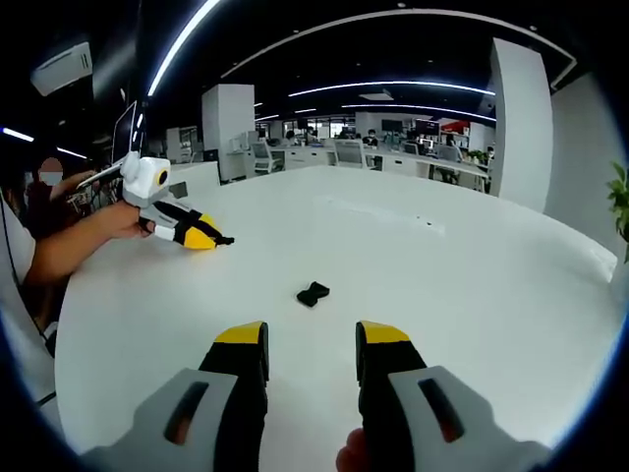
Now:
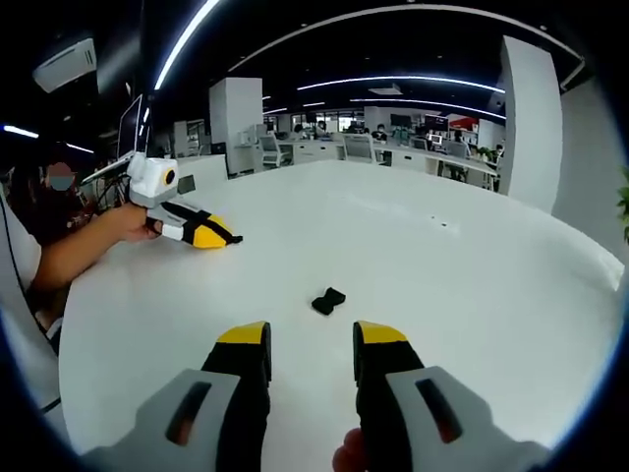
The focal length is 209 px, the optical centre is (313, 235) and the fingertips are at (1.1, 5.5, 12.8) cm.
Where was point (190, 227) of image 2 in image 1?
[181, 229]
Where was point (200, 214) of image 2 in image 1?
[192, 214]
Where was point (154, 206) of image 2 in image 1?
[147, 206]
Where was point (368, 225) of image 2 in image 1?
[355, 226]
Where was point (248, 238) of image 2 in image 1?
[238, 240]
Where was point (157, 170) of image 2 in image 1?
[151, 170]
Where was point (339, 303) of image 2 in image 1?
[323, 296]
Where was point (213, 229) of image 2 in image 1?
[204, 231]
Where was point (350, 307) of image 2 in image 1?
[334, 301]
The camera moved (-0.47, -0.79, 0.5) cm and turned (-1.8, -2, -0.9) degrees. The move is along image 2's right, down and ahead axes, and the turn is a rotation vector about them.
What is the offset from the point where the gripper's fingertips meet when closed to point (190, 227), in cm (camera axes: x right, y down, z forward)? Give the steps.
Same point in image 1: (181, 229)
Lens distortion: too large to triangulate
Depth by eye ~ 24.2 cm
Right of the camera ~ -16.3 cm
Down from the camera ~ -1.1 cm
Offset = (right, down, depth) - fingertips = (-16.3, -1.1, 24.2) - (1.1, 5.5, 12.8) = (-17.4, -6.6, 11.4) cm
If I closed now, would that point be between the fingertips? no
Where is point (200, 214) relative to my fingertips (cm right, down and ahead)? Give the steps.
Same point in image 1: (192, 214)
Lens distortion: too large to triangulate
Depth by eye ~ 27.9 cm
Right of the camera ~ -16.8 cm
Down from the camera ~ -3.1 cm
Offset = (right, down, depth) - fingertips = (-16.8, -3.1, 27.9) - (1.1, 5.5, 12.8) = (-17.9, -8.6, 15.1) cm
If I closed now, would that point be between the fingertips? no
